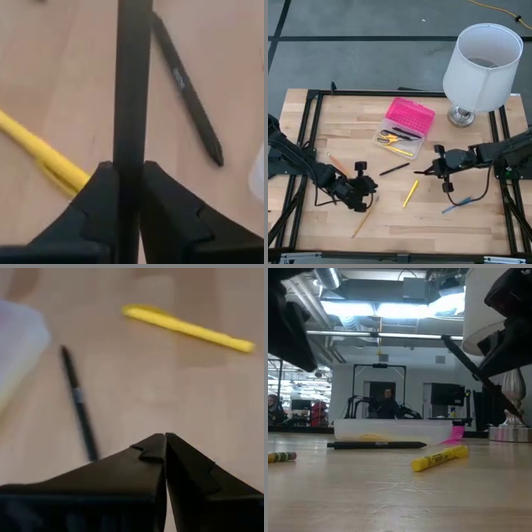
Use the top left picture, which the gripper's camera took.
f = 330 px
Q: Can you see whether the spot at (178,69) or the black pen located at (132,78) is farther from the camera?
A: The spot at (178,69) is the more distant one.
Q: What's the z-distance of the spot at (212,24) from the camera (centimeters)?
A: About 29.3cm from the camera.
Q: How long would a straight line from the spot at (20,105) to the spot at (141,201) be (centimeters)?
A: Somewhere around 16.0cm.
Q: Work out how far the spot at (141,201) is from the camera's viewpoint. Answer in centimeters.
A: About 9.3cm.
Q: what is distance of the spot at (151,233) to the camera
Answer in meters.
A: Its depth is about 0.086m.
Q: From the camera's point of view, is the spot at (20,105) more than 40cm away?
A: No
